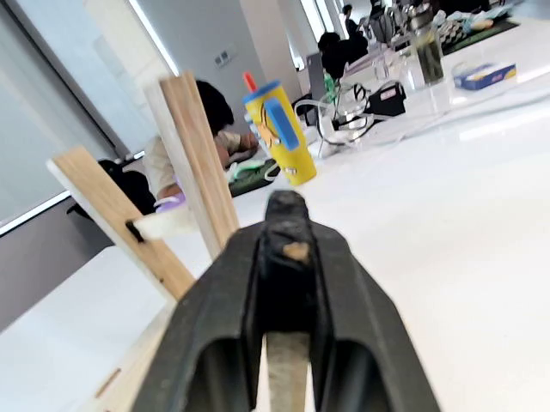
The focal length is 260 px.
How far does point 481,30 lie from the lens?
3.159 feet

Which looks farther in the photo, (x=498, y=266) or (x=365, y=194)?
(x=365, y=194)

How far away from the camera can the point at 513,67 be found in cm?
49.4

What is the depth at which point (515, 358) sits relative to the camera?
15.1 centimetres

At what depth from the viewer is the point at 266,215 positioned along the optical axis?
3.17 inches

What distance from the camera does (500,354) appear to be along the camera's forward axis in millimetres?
157

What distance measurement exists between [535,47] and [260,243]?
2.859 ft

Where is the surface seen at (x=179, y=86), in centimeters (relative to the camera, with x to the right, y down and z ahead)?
(-6.5, -8.8, 17.2)

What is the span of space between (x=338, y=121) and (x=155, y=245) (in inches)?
21.67

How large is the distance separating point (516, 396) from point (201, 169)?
0.234 metres

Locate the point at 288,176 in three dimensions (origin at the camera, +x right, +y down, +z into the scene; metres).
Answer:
(0.022, -0.096, 0.570)

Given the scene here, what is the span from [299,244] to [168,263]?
0.271 meters

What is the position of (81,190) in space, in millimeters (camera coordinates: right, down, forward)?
(-198, -29, 262)

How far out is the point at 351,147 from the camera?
0.607 metres

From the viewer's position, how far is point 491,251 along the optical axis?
0.714 feet

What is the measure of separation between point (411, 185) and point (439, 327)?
0.731 feet

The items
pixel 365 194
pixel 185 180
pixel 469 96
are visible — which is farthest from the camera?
pixel 469 96

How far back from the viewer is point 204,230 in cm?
21.0

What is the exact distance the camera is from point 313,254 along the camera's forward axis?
0.068 metres

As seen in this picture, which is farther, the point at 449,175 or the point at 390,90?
the point at 390,90

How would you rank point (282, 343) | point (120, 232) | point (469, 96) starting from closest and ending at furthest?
1. point (282, 343)
2. point (120, 232)
3. point (469, 96)

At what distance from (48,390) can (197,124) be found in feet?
1.397

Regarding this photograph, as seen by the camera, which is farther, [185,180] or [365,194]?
[365,194]
